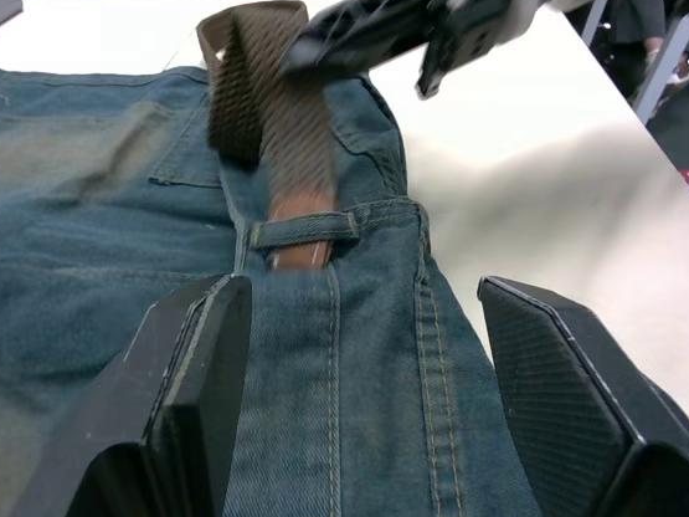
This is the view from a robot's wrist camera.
When you look at this photo, can you tell me which of the two, point column 15, row 214 or point column 627, row 139, is positioned farther away from the camera that took it?
Point column 627, row 139
Point column 451, row 515 — depth?
173 mm
How far is point column 603, row 515 from where the picture was taken?
61 mm
